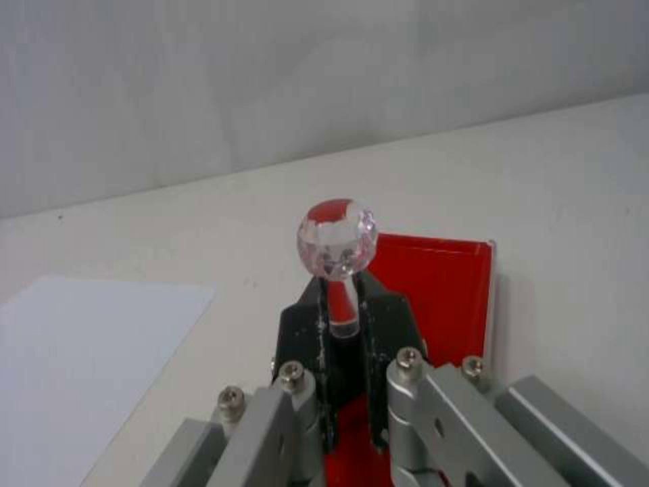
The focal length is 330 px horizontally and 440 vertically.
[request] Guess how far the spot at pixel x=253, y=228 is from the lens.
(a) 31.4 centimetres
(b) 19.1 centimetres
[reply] (a)
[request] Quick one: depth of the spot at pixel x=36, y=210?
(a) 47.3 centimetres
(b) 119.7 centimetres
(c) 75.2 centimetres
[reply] (a)
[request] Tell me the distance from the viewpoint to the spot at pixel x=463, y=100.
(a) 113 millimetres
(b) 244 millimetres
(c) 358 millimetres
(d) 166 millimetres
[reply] (c)
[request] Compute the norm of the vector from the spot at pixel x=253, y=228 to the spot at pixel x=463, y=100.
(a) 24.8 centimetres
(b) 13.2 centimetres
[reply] (a)
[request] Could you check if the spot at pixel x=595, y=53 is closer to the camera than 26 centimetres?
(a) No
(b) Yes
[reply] (a)
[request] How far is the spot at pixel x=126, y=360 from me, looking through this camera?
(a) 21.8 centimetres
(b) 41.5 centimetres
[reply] (a)
